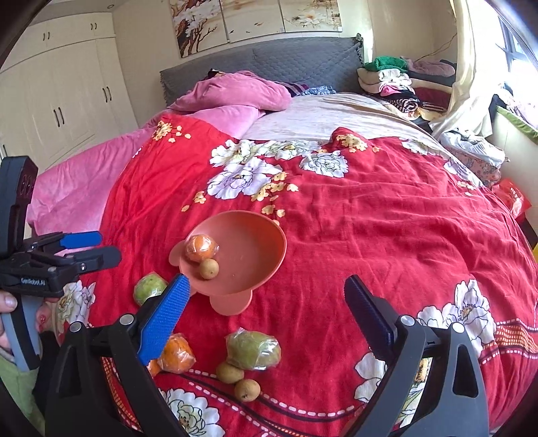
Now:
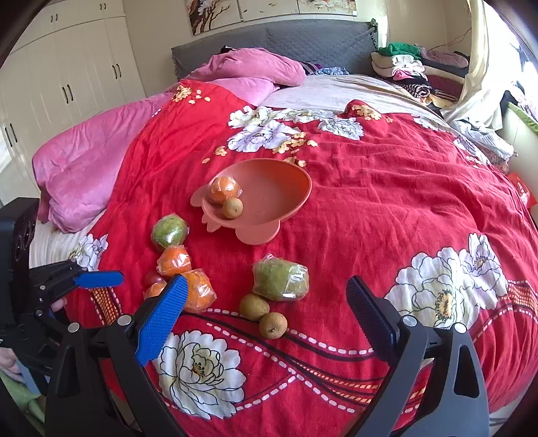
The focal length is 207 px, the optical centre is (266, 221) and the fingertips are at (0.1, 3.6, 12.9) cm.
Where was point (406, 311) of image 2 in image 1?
[377, 379]
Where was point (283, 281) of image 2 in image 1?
[252, 356]
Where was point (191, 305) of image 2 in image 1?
[173, 368]
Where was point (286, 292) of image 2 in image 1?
[256, 366]
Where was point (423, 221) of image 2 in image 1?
[406, 277]
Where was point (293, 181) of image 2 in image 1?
[269, 239]
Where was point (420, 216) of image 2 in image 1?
[403, 271]
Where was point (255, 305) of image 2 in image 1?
[229, 373]
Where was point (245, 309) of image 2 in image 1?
[221, 375]
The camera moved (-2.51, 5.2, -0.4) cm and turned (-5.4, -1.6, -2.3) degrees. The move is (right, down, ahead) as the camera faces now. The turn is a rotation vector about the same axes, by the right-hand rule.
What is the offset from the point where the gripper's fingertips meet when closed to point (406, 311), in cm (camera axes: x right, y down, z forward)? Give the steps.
In image 1: (377, 379)
Lens distortion: too large to triangulate
Depth by eye ~ 13.4 cm
Right of the camera ~ 11.9 cm
Down from the camera ~ 7.7 cm
Offset = (right, down, depth) - fingertips = (11.9, 7.7, 13.4) - (0.1, 3.6, 12.9) = (11.8, 4.1, 0.5) cm
Would the fingertips close on that exact spot? no
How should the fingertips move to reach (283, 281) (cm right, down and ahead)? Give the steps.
In image 1: (252, 356)
Lens distortion: too large to triangulate
Depth by eye ~ 16.4 cm
Right of the camera ~ 1.3 cm
Down from the camera ~ 4.9 cm
Offset = (right, down, depth) - fingertips = (1.3, 4.9, 16.4) - (0.1, 3.6, 12.9) = (1.2, 1.3, 3.5) cm
Would the fingertips close on that exact spot? no
